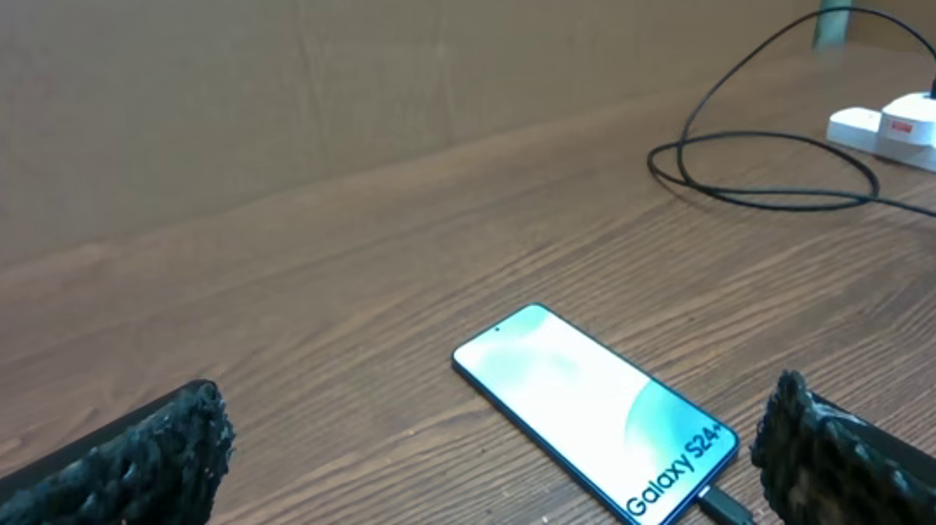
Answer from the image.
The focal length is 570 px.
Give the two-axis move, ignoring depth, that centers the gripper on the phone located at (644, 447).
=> 7.0 centimetres to the right / 15.5 centimetres down.
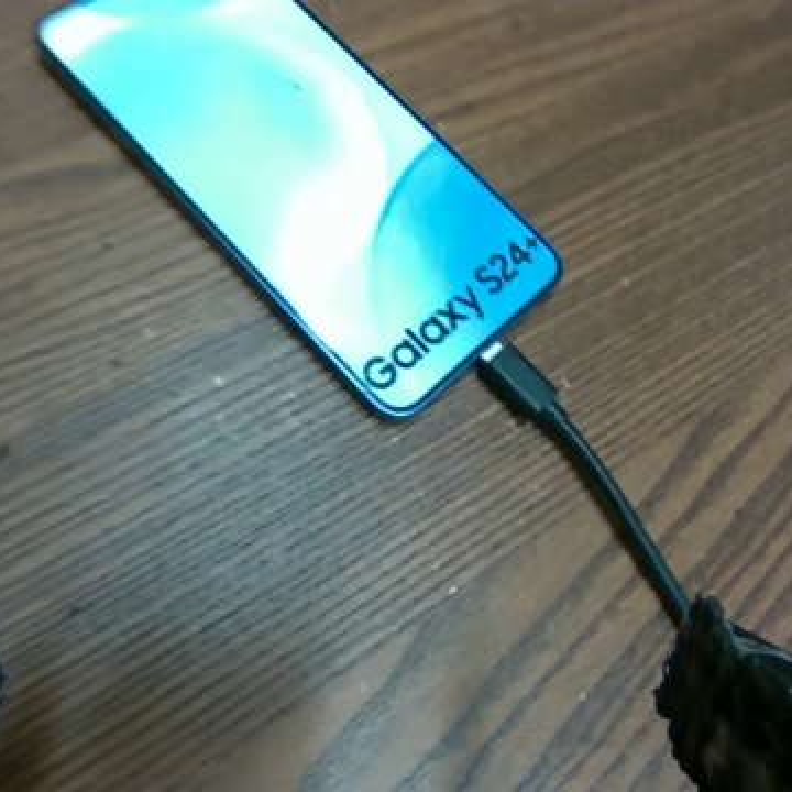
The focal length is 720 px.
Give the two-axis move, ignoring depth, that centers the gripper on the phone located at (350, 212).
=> 0.2 centimetres to the right / 3.1 centimetres up.
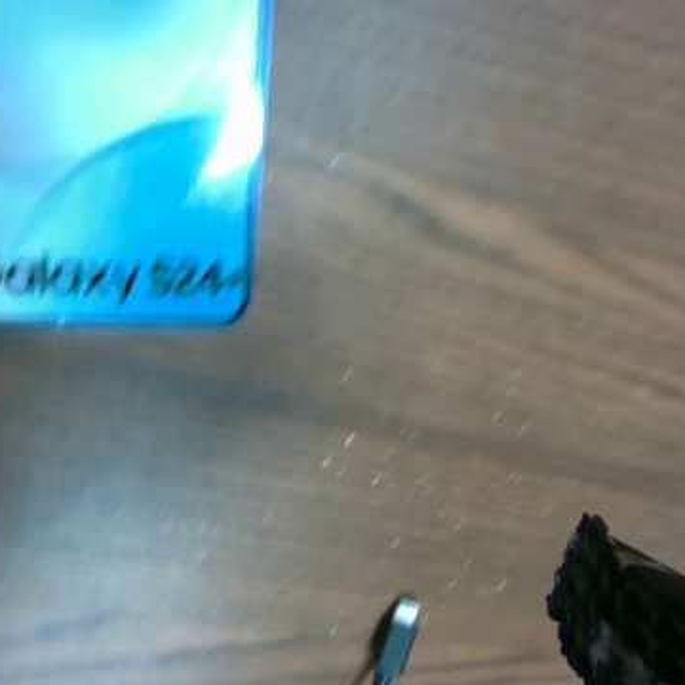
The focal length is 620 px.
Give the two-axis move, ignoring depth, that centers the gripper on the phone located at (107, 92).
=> 4.0 centimetres to the left / 6.2 centimetres up.
